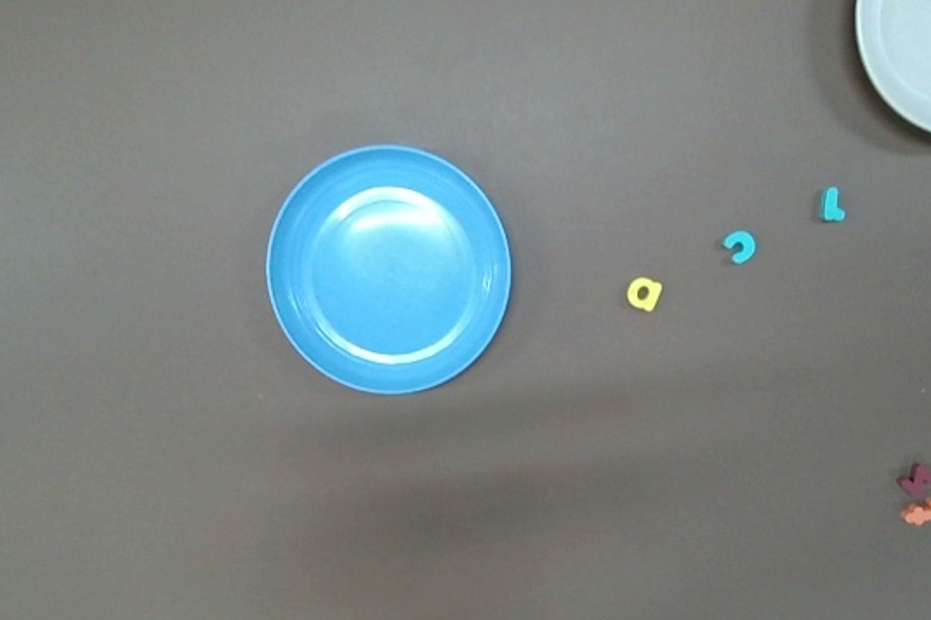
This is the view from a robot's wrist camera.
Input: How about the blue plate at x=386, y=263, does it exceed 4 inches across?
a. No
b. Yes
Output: b.
